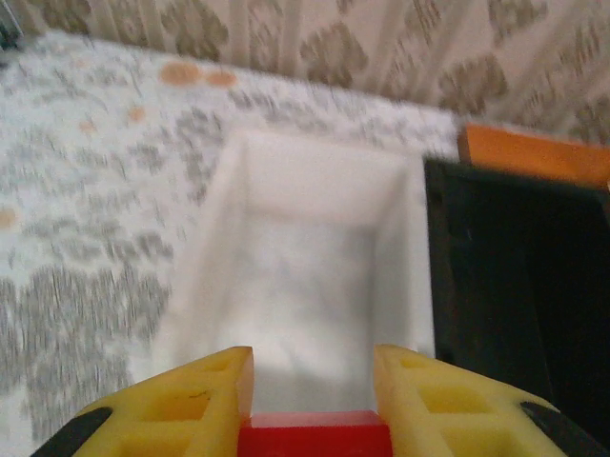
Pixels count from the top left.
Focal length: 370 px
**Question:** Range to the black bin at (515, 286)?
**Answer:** 27.4 centimetres

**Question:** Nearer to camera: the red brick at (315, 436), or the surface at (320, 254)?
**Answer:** the red brick at (315, 436)

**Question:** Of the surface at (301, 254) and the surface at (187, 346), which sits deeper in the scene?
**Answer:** the surface at (301, 254)

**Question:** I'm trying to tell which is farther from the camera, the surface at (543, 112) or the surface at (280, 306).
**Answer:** the surface at (543, 112)

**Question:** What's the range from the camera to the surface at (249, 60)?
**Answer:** 38.7 centimetres

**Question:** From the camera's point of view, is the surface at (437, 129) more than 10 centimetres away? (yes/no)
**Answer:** yes

